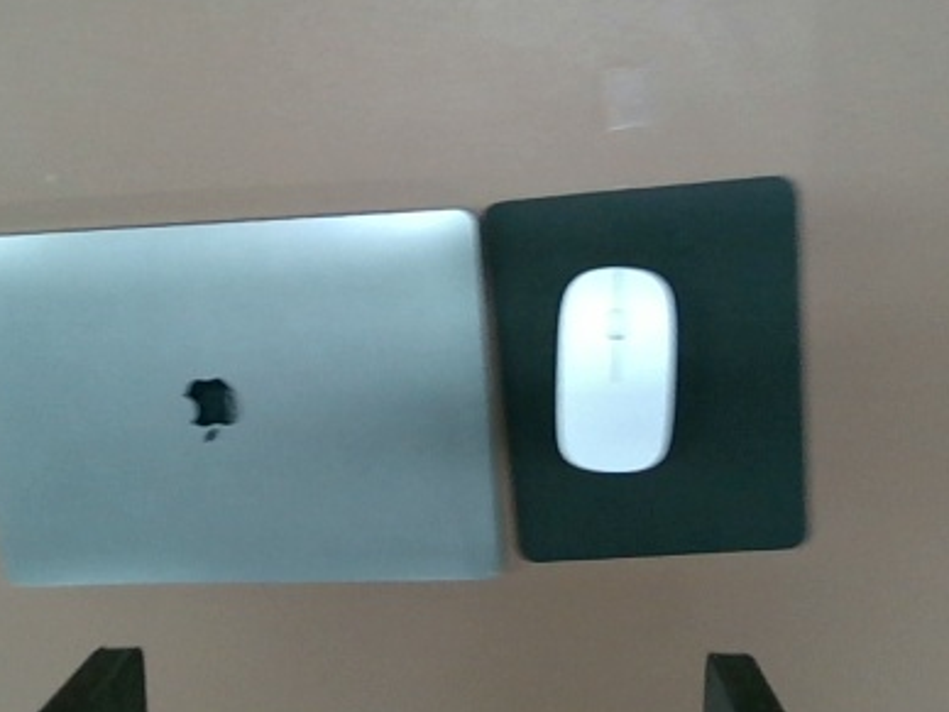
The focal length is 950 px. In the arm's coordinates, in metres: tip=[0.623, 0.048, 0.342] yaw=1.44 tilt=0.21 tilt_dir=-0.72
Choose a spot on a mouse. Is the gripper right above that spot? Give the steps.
Mouse: pixel (617, 307)
Going straight down, the gripper lands at: (547, 257)
Offset right in the picture ≈ 0.037 m
Offset up in the picture ≈ -0.026 m
Picture right, in the arm's axes = (cos(yaw), sin(yaw)) = (cos(1.44), sin(1.44)) = (0.130, 0.991)
Picture up, in the arm's axes = (-sin(yaw), cos(yaw)) = (-0.991, 0.130)
Move = offset right * picture right + offset up * picture up = 0.037 * (0.130, 0.991) + (-0.026) * (-0.991, 0.130) = (0.031, 0.033) m
New position = tip + move = (0.623, 0.048) + (0.031, 0.033) = (0.654, 0.081) m
Distance to move = sqrt(0.031^2 + 0.033^2) = 0.045 m
Lined up (within 0.02 m)? 0.045 >= 0.02, so no
